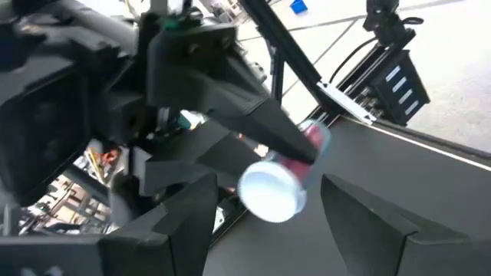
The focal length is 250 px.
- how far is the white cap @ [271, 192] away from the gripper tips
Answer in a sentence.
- The gap between the jaw tips and the white cap @ [271, 192] is about 0.4 in.
